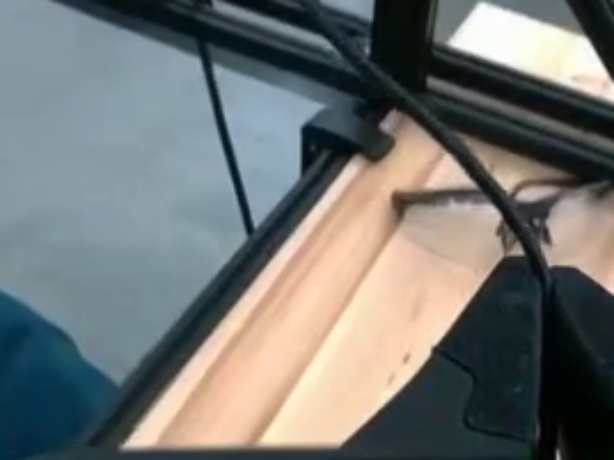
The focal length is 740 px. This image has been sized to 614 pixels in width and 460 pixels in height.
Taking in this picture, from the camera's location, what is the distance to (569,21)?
2.00 m

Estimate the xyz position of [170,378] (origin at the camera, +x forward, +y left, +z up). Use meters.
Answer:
(0.390, 0.063, -0.071)

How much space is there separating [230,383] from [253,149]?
4.122ft

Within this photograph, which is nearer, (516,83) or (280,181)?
(516,83)

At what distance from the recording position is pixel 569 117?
1.687ft

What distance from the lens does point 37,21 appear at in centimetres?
191.2

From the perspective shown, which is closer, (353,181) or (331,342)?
(331,342)

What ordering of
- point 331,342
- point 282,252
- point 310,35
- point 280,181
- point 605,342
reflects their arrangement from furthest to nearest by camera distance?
point 280,181 → point 310,35 → point 282,252 → point 331,342 → point 605,342

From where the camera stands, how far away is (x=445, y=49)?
55.0 centimetres

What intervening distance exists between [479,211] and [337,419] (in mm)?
168

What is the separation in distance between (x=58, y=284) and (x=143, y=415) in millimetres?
1060

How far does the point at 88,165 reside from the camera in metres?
1.58

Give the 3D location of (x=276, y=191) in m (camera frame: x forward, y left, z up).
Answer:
(1.531, 0.055, 0.080)

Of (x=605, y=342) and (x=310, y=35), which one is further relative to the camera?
(x=310, y=35)

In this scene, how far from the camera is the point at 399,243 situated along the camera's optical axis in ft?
1.47

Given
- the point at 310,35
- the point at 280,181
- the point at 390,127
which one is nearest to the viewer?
the point at 390,127

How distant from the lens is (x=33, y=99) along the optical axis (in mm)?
1714

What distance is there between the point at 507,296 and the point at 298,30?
0.53 metres

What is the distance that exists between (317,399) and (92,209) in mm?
1195

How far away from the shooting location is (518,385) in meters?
0.07

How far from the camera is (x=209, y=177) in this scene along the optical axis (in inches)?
61.56

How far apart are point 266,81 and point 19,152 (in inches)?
20.74

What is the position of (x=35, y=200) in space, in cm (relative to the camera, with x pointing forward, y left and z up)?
(151.9, 49.1, 6.1)
